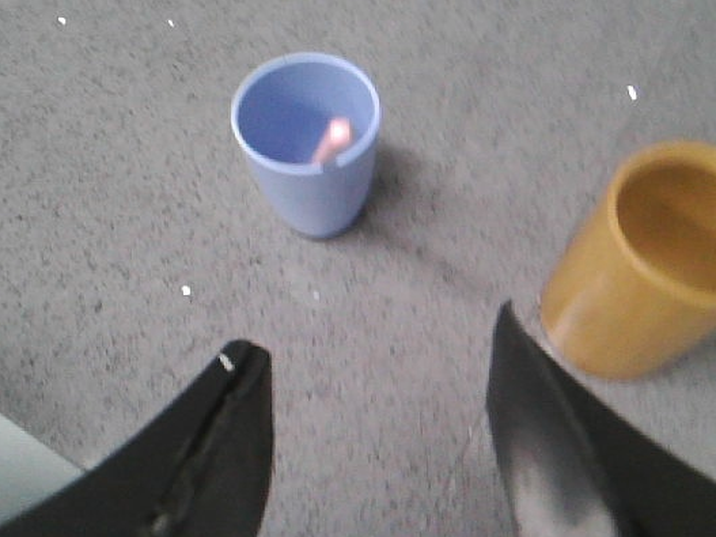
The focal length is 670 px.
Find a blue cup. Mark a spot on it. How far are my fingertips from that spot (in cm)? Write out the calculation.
Where the fingertips would meet: at (381, 384), depth ≈ 11.7 cm
Blue cup: at (284, 104), depth ≈ 38.5 cm
Ahead = object depth - fingertip depth = 38.5 - 11.7 = 26.8 cm
Right of the fingertips ≈ -4.9 cm
Down from the fingertips ≈ -8.7 cm
Total distance = √(ahead² + right² + down²) = √(26.8² + (-4.9)² + (-8.7)²) = 28.6 cm
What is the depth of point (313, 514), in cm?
35.6
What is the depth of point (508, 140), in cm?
47.1
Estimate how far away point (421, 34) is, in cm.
51.9
